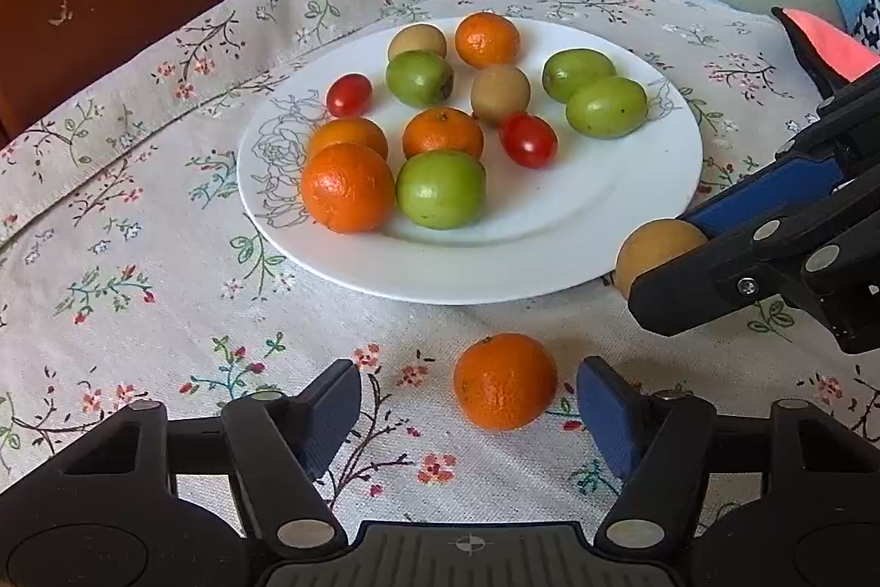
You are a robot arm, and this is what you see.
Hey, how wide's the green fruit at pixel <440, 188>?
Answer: Around 31 mm.
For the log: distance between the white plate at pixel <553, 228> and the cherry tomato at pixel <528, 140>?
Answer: Around 40 mm.
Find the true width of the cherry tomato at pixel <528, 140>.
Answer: Around 24 mm.
